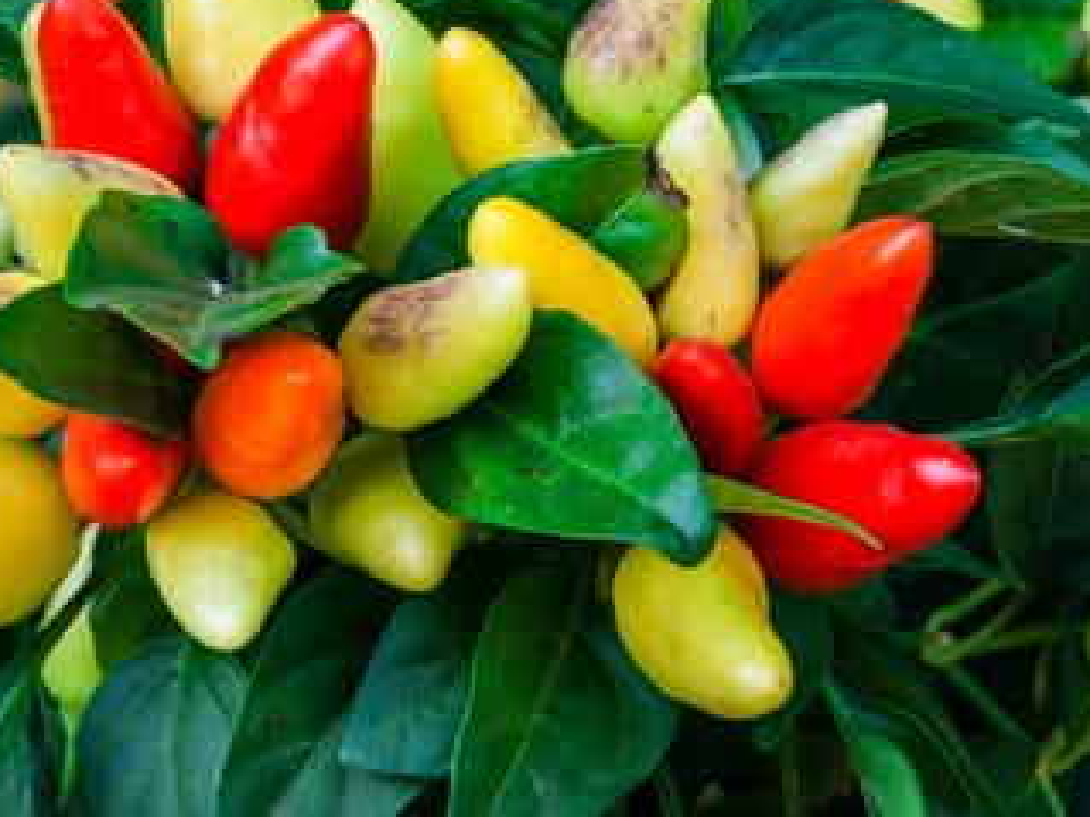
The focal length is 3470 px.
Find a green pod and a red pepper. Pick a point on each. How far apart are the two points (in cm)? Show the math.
Green pod: pixel (644, 39), depth ≈ 41.3 cm
Red pepper: pixel (859, 493), depth ≈ 38.8 cm
Gap across the image ≈ 5.7 cm
Depth gap = 41.3 − 38.8 = 2.5 cm
Distance = √(gap across the image² + depth gap²) = √(5.7² + 2.5²) = 6.2 cm
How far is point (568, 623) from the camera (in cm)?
41.5
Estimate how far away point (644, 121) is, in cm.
41.7
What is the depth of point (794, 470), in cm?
39.4
